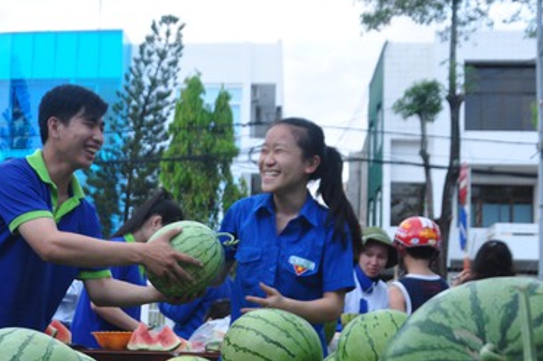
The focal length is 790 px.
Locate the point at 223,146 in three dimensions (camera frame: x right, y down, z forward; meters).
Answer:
(-2.03, -1.40, 33.29)

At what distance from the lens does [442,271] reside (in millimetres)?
26610

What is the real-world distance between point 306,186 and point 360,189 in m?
45.0

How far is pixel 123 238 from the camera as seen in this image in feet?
19.5

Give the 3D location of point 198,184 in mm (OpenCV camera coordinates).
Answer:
(-2982, 176, 32250)

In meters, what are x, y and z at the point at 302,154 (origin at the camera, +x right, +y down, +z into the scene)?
(0.16, -0.14, 4.21)

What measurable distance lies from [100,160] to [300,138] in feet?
88.7

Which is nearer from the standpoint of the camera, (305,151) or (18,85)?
(305,151)

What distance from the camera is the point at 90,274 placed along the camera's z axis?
405 centimetres

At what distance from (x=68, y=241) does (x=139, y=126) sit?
1103 inches

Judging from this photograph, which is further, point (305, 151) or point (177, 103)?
point (177, 103)

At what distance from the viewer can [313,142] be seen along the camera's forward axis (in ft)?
14.0

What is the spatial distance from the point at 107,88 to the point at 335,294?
35351 millimetres

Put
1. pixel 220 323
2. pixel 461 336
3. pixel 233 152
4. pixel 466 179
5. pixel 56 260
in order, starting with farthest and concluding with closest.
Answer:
pixel 233 152, pixel 466 179, pixel 220 323, pixel 56 260, pixel 461 336

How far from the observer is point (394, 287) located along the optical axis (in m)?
6.21

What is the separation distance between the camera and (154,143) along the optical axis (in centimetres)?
3146

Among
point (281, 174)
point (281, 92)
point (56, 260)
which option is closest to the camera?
point (56, 260)

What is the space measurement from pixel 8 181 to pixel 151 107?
27.9m

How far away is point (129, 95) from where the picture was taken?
1221 inches

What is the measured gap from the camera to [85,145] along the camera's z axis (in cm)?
395

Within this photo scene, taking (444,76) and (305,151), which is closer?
(305,151)

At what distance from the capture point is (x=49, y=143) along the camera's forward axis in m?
3.95

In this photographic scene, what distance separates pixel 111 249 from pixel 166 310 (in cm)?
312
